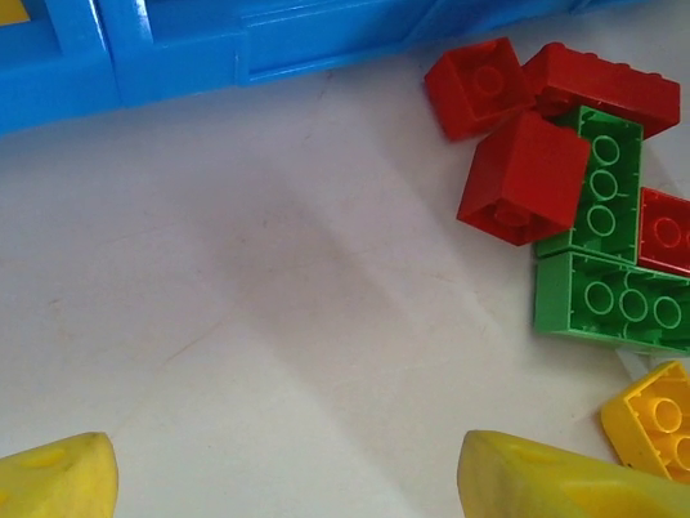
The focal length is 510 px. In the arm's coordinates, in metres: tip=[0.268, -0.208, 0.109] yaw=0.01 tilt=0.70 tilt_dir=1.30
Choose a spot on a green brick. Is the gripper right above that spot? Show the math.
Green brick: pixel (605, 231)
Spot straight below the gripper: (229, 422)
Gap right in the picture ≈ 0.152 m
Gap up in the picture ≈ 0.072 m
Picture right, in the arm's axes = (cos(yaw), sin(yaw)) = (cos(0.01), sin(0.01)) = (1.000, 0.010)
Picture up, in the arm's axes = (-sin(yaw), cos(yaw)) = (-0.010, 1.000)
Move = gap right * picture right + gap up * picture up = 0.152 * (1.000, 0.010) + 0.072 * (-0.010, 1.000) = (0.151, 0.074) m
Goal = tip + move = (0.268, -0.208) + (0.151, 0.074) = (0.419, -0.134) m
Distance to move = sqrt(0.151^2 + 0.074^2) = 0.168 m
Lined up (within 0.02 m)? 0.168 >= 0.02, so no
